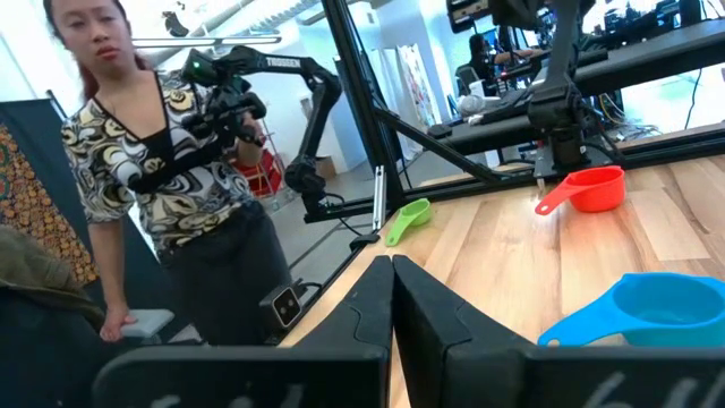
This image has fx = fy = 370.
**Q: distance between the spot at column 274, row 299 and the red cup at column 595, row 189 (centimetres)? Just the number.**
47.9

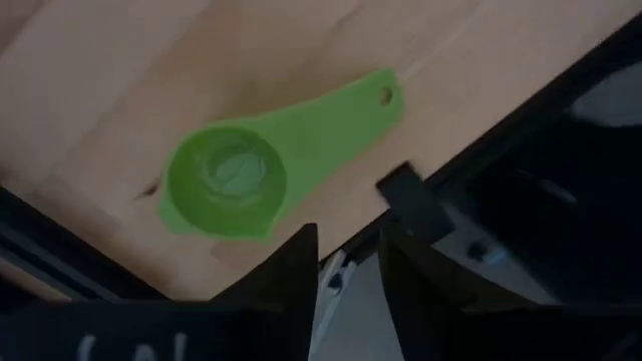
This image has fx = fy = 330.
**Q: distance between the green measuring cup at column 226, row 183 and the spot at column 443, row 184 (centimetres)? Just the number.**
13.6

